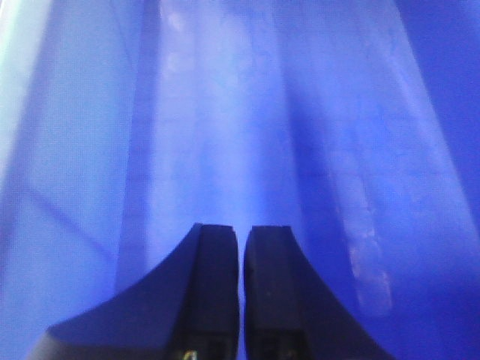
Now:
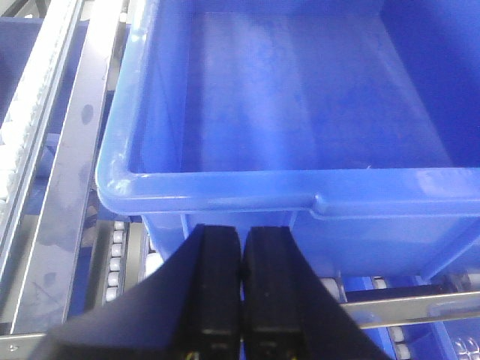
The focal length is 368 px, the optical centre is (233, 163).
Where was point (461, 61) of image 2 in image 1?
out of view
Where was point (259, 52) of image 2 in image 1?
[232, 61]
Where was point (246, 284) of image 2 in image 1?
on the gripper
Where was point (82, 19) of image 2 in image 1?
out of view
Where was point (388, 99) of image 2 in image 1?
[402, 138]
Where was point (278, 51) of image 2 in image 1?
[259, 58]
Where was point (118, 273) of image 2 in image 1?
hidden
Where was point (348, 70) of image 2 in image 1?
[350, 89]
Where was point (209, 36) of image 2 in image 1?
[166, 34]
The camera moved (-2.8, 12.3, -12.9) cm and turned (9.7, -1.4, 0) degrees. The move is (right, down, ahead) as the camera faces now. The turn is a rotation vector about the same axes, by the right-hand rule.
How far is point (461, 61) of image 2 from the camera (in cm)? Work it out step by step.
Match in image 1: out of view, so can't triangulate
Depth by eye ≈ 41.5 cm
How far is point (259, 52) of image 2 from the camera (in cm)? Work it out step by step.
Match in image 1: (232, 61)
Lens distortion: small
Corrected for the turn = (232, 61) rotated by (-9.7, 1.4, 0) degrees = (241, 126)
Shift in y = 126 − 52 = 74 px
Pixels from centre = 126 − 163 = -37 px
Depth = (focal length × move down − pixels from centre × move ahead) ÷ shift = (368 × 12.3 − (-37) × (-12.9)) ÷ 74 = (4526.4 − 477.3) ÷ 74 = 4049.1 ÷ 74 = 54.7 cm
